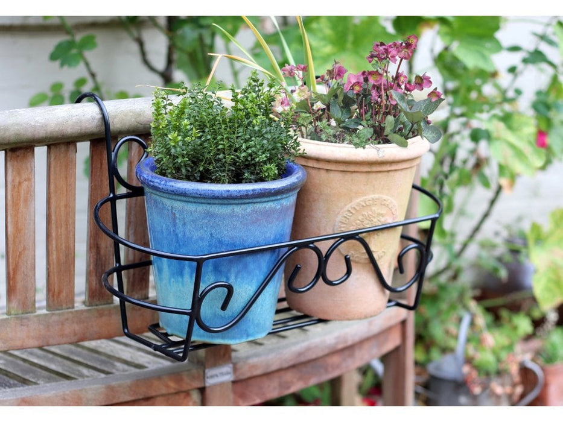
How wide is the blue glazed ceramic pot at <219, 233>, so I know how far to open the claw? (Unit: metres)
0.20

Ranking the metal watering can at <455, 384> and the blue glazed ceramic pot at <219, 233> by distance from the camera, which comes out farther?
metal watering can

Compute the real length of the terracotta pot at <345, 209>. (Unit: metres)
0.24

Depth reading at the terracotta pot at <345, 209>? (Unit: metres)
1.50

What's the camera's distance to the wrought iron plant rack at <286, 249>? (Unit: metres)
1.47

